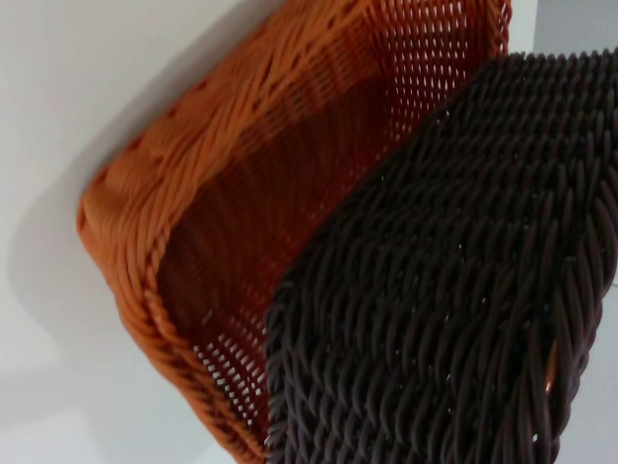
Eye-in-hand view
As seen in the photo, which lies farther from the camera: the spot at 246,336 or the spot at 281,86? Answer in a sentence. -> Ranking the spot at 246,336 and the spot at 281,86 by depth, the farther comes out as the spot at 246,336.
what is distance between the spot at 246,336 and the spot at 231,440
Use centimetres. Answer in a sentence. -> As the crow flies, the spot at 246,336 to the spot at 231,440 is 9.5 cm.
Which of the spot at 102,406 and the spot at 79,145 is the camera farther from? Answer in a sentence. -> Measured from the camera, the farther of the spot at 102,406 and the spot at 79,145 is the spot at 102,406.
Depth estimate for the spot at 129,183, please. Use centimetres. Answer in a sentence. -> The distance between the camera and the spot at 129,183 comes out to 22.6 cm.
distance camera the spot at 23,383
Use centimetres. Answer in a sentence. -> Measured from the camera, the spot at 23,383 is 28.6 cm away.
What's the z-distance of the spot at 231,440 from the camera, in centimetres? Answer in a sentence. -> The spot at 231,440 appears at a camera distance of 27.2 cm.
